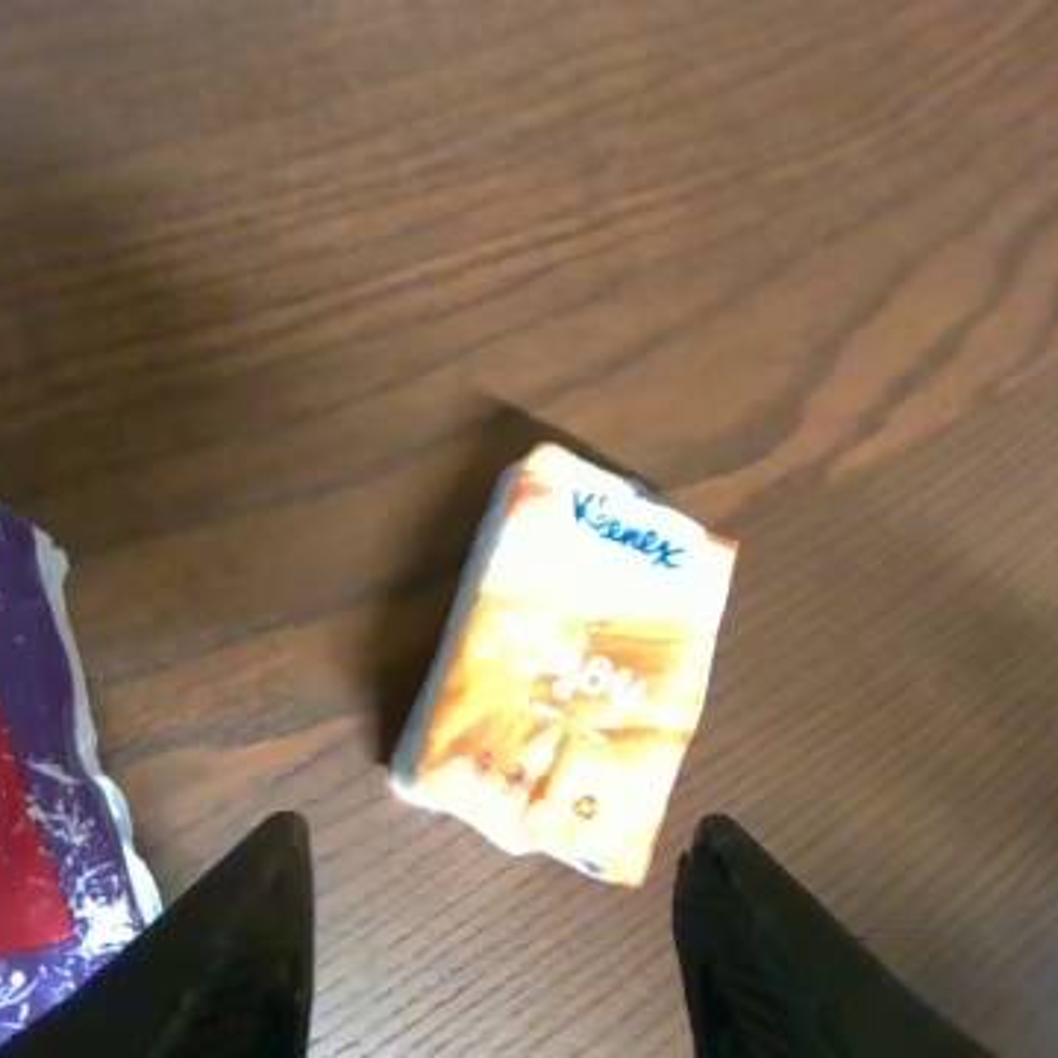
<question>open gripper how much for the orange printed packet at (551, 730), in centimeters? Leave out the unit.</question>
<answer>5.1</answer>
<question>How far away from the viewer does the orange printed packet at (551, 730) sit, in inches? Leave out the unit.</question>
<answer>6.6</answer>
